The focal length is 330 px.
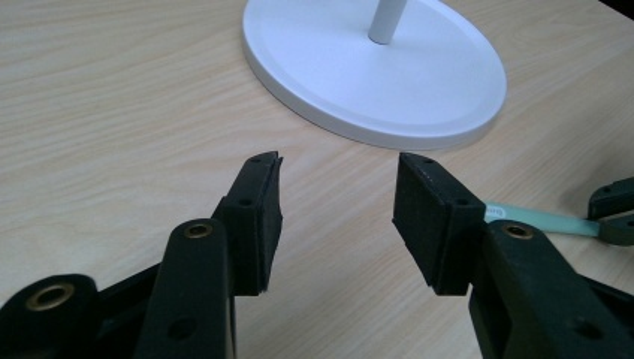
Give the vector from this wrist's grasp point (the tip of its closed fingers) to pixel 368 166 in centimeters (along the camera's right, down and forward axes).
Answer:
(2.1, -1.0, 8.1)

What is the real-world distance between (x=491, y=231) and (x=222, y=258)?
0.195 feet

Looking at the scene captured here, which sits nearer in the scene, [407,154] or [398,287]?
[407,154]

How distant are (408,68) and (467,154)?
0.254 ft

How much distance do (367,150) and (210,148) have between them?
9.2 centimetres

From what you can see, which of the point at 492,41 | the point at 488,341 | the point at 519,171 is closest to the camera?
the point at 488,341

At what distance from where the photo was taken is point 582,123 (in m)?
0.261

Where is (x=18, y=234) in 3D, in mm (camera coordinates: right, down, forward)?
(-126, 23, 136)

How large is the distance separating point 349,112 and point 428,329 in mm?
125

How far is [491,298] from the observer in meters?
0.072

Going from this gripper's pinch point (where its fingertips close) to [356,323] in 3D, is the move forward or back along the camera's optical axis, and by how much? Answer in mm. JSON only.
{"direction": "forward", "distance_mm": 30}

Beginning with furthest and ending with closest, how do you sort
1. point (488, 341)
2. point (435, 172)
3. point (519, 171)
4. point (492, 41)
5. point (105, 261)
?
point (492, 41), point (519, 171), point (105, 261), point (435, 172), point (488, 341)

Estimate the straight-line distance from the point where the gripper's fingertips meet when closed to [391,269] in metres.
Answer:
0.068

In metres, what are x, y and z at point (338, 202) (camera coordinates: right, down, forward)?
(0.012, 0.012, 0.174)

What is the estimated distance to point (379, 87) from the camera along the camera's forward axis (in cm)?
22.0

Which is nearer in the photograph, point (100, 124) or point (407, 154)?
point (407, 154)

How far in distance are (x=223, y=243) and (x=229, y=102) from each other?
148 mm

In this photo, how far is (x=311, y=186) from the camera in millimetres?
177

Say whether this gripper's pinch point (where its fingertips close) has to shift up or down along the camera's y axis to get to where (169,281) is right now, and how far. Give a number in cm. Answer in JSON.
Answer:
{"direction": "down", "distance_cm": 1.7}

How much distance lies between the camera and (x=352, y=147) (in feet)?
0.651

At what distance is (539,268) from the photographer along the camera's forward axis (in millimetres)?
61

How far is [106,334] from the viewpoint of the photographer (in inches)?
2.39

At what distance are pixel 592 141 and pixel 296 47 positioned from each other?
0.238 metres

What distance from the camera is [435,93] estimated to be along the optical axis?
0.229 meters

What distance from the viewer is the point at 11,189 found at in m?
0.146

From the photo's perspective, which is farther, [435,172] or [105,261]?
[105,261]

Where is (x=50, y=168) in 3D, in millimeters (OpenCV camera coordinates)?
(-128, -6, 155)
